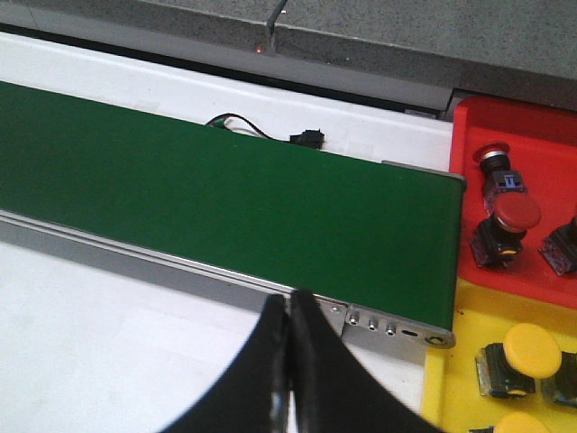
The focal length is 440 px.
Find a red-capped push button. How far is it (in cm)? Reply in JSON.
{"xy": [517, 212], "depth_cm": 37.8}
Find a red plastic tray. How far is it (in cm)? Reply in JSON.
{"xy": [539, 134], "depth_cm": 52.1}
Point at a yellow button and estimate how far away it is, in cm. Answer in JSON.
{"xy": [532, 349], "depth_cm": 30.9}
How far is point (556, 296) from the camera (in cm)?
38.1
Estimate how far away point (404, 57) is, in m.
0.498
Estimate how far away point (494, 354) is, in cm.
34.5
